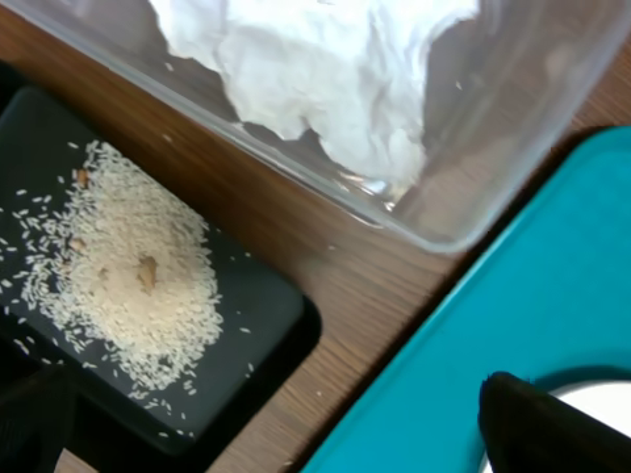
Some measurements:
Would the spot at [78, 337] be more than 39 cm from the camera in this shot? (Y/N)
N
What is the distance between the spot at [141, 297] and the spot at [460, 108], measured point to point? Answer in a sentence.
The estimated distance from the spot at [460, 108] to the spot at [141, 297] is 25.6 cm.
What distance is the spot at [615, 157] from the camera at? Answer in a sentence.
The range from the camera to the spot at [615, 157] is 30.3 cm.
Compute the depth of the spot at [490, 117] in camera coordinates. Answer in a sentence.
The camera sees the spot at [490, 117] at a depth of 29.5 cm.
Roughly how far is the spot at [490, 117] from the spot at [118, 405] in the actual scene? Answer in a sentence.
In the real scene, the spot at [490, 117] and the spot at [118, 405] are separated by 33.7 cm, point to point.
